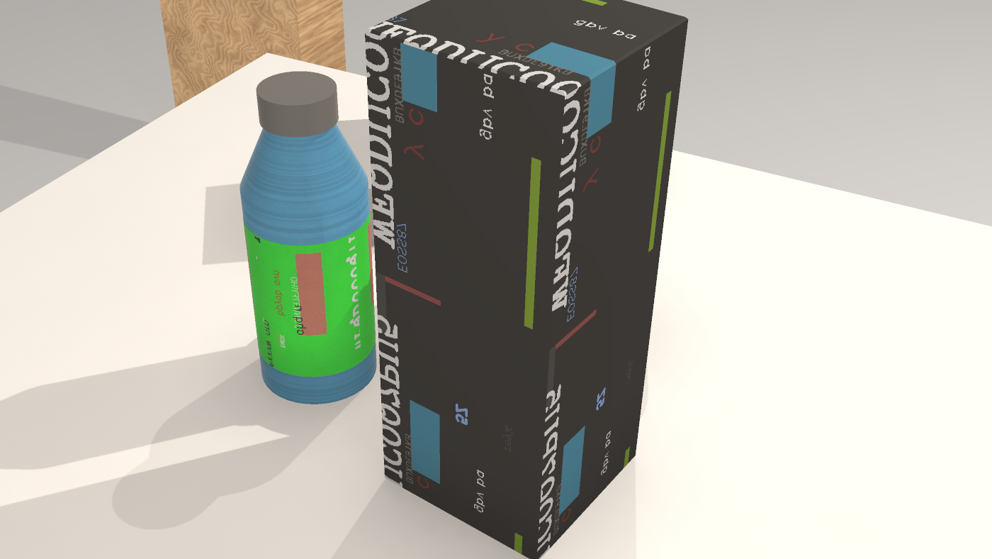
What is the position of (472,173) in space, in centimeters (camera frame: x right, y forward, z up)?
(-0.7, 35.1, 3.2)

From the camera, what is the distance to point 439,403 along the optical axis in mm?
412

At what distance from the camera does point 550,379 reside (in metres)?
0.375

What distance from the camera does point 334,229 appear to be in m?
0.447

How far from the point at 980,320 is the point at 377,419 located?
0.291 metres

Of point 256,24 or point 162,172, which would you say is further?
point 256,24

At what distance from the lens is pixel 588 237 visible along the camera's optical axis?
0.360m

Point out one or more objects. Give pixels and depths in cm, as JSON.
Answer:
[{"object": "bottle", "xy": [309, 245], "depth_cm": 44.7}]

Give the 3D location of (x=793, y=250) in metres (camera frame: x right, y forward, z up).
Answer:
(0.154, 0.600, 0.015)

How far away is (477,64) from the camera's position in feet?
1.085

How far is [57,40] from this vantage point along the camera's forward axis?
8.114 ft

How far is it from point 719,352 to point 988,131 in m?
1.908

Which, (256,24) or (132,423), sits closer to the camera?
(132,423)

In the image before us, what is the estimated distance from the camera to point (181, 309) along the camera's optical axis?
545 mm

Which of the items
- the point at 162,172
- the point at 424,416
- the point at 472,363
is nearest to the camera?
the point at 472,363

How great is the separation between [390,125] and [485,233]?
45 mm

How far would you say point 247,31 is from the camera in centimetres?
179.5

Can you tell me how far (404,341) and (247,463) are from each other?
0.327ft
